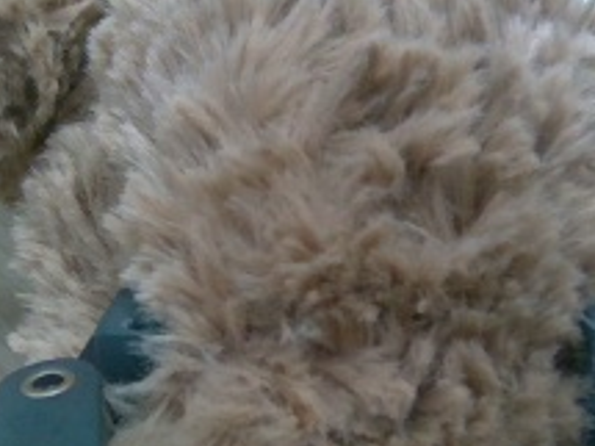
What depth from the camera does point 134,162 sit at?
84 mm

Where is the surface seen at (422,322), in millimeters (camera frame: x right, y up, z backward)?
(15, -12, -73)

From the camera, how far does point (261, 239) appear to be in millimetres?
75

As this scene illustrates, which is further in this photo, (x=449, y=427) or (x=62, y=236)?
(x=62, y=236)

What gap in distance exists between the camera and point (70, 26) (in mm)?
113

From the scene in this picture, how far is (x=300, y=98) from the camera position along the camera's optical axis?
0.08 meters

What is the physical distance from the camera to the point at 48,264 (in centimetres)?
9.3

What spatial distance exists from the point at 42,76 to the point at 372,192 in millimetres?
73

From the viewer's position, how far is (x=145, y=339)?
0.07 meters

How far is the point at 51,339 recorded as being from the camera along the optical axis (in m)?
0.09

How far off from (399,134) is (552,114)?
2.2cm

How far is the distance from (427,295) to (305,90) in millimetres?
31

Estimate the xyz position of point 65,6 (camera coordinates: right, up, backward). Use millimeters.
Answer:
(-44, 41, -115)

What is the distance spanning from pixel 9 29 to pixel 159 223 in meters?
0.06

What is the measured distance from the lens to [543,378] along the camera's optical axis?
0.07m

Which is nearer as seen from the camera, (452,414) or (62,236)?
(452,414)

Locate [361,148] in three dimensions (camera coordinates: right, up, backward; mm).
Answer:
(8, 9, -77)

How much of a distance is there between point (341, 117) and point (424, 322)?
0.093 feet

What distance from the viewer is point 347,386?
7.0 cm
